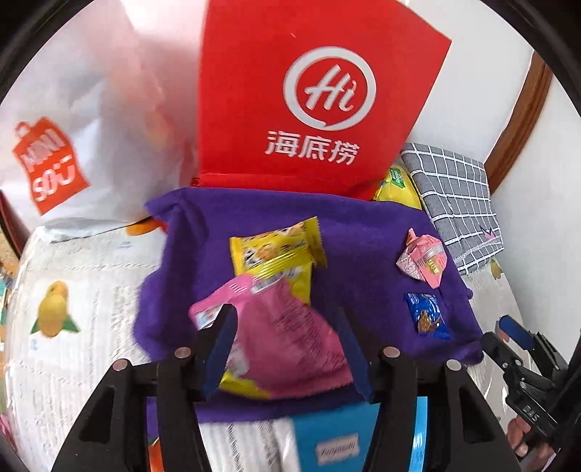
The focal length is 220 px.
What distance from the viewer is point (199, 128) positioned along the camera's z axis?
16.7 centimetres

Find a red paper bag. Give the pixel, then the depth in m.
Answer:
(309,108), 0.167 m

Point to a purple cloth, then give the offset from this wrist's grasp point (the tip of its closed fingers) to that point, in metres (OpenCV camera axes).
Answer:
(363, 225), offset (0.098, -0.068, 0.141)

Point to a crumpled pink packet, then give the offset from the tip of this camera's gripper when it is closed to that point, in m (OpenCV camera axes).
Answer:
[287,338], offset (0.001, 0.018, -0.001)

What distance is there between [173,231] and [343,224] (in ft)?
0.626

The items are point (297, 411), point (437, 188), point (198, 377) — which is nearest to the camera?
point (198, 377)

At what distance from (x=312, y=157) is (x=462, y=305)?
252 millimetres

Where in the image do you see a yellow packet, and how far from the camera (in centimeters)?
(275, 250), 16.9 centimeters

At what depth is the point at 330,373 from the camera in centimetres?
12.8

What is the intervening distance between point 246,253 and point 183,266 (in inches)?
2.25

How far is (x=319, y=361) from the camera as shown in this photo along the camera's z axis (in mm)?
127

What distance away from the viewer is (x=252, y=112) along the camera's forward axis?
16.3 centimetres

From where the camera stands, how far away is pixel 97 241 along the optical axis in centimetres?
18.7

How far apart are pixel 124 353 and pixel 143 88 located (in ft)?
0.757

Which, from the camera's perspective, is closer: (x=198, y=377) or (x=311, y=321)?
(x=198, y=377)

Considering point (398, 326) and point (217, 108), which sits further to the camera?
point (398, 326)

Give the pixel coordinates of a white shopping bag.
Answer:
(90, 127)

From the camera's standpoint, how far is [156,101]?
0.152 m

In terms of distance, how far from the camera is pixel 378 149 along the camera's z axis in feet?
0.703

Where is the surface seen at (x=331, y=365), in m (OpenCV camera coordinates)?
(0.029, 0.073, 0.129)

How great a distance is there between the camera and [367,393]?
0.064m

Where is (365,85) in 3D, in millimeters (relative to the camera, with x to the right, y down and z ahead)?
(70, -149, 149)
